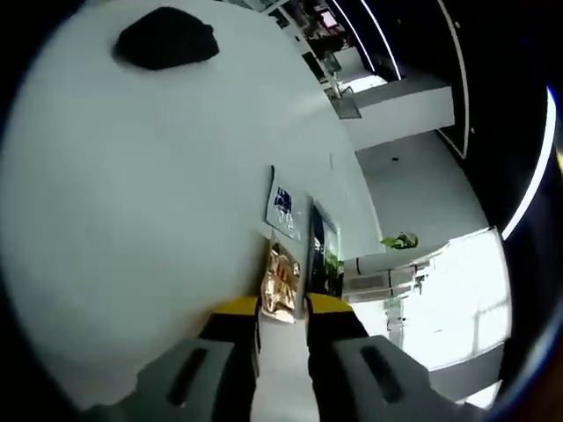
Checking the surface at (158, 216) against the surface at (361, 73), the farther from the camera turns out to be the surface at (361, 73).
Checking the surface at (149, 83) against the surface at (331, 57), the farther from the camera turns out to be the surface at (331, 57).
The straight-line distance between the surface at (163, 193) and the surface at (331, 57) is 3.750 m.
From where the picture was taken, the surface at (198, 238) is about 0.097 m away.
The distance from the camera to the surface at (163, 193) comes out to 0.083 m.
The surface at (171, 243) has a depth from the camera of 0.082 m.
